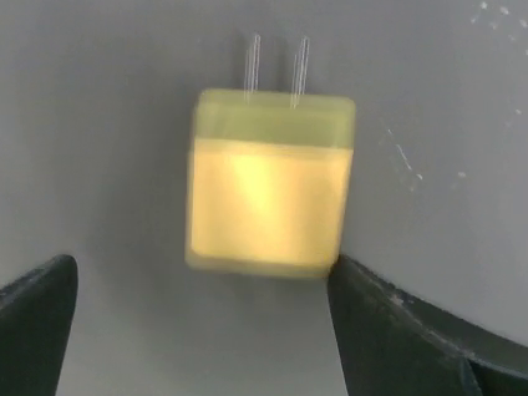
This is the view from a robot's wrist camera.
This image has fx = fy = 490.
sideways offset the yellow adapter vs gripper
right: 19 mm
